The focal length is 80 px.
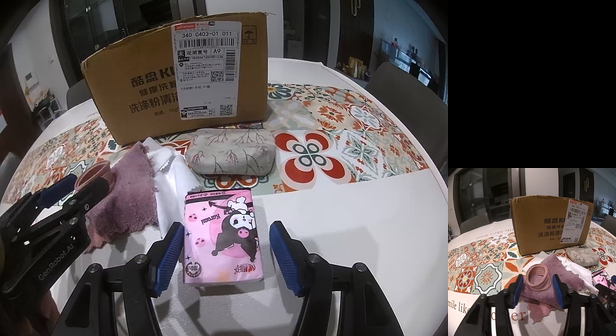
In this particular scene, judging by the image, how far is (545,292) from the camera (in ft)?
0.356

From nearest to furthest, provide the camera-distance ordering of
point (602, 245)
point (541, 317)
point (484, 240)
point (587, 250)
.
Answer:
point (541, 317) < point (587, 250) < point (602, 245) < point (484, 240)

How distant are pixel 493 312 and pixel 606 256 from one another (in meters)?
0.358

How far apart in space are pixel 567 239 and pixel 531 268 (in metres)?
0.147

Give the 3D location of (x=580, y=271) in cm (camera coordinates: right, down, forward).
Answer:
(10.3, 4.1, 14.5)

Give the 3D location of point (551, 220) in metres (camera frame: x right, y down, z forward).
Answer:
(0.044, -0.074, 0.169)

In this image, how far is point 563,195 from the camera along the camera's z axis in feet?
8.636

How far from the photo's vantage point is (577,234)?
20.9 centimetres

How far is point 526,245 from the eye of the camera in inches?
7.84

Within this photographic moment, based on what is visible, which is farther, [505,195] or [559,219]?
[505,195]

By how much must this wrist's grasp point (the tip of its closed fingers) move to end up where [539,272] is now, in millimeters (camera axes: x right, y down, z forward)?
(4, -5, 12)

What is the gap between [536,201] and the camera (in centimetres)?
13.8

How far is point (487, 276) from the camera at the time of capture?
0.574 feet

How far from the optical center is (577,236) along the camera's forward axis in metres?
0.214

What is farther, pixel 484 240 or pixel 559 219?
pixel 484 240

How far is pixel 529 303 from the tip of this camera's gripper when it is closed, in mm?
51

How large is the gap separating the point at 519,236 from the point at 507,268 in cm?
8.5

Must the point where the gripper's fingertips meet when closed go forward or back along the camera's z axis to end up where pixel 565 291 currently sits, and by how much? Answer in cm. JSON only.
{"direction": "back", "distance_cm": 5.6}

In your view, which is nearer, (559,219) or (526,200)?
(526,200)

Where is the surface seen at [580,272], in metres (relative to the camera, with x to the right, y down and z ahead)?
(0.103, 0.042, 0.142)

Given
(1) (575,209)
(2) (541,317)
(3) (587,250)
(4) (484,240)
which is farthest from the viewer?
(4) (484,240)

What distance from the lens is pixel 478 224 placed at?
22.83 inches

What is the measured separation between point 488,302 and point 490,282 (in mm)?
112

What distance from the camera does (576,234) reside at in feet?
0.679

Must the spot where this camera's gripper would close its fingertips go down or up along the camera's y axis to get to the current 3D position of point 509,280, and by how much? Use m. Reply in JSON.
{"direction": "down", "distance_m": 0.022}

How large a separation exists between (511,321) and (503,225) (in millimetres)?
493

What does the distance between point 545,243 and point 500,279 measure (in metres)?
0.142
